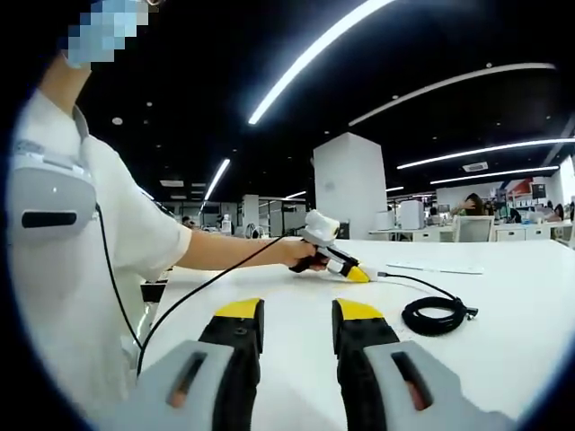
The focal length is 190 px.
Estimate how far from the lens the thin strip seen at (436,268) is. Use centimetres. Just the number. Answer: 39.9
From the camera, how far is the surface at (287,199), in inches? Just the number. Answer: 209.2
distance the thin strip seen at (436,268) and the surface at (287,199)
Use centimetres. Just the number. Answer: 500.3
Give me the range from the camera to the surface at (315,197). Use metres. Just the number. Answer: 3.829
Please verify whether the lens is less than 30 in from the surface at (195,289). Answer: Yes
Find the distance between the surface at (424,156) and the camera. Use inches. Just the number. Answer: 154.4
